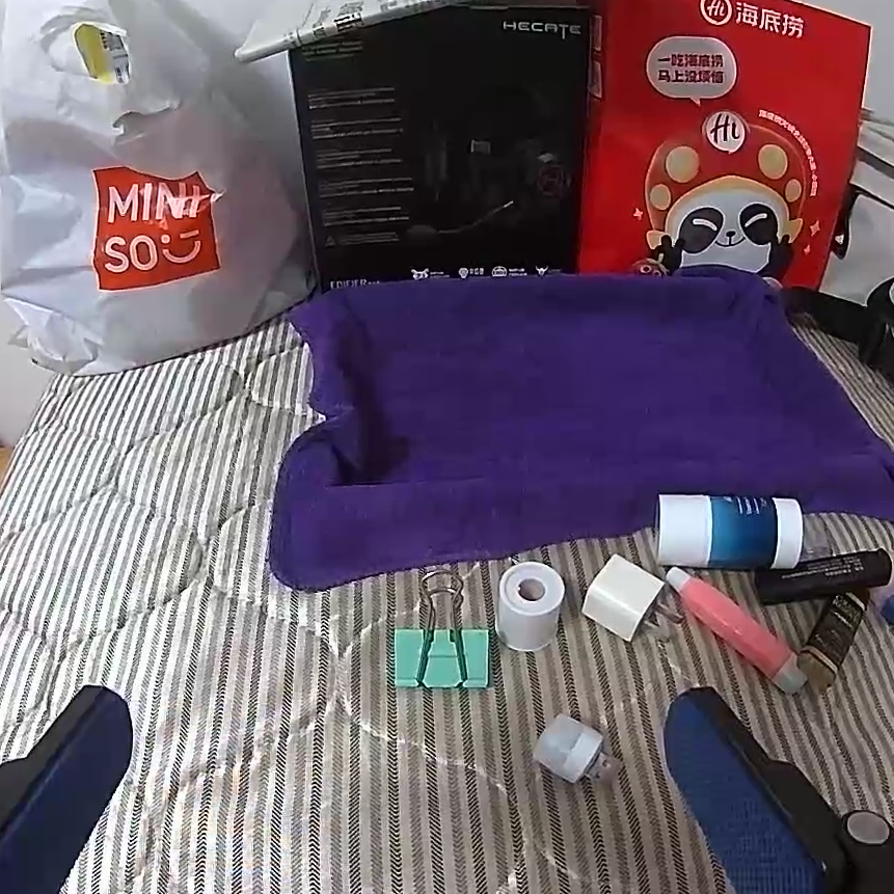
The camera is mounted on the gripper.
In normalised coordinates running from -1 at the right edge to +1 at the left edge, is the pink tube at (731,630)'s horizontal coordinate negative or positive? negative
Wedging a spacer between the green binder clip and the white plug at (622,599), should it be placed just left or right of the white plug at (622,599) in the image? left
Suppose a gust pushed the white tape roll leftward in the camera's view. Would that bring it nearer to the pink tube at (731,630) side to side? no
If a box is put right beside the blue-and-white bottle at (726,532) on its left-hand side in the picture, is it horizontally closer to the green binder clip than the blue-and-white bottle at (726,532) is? yes
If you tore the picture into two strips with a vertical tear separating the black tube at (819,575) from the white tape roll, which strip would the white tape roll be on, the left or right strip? left
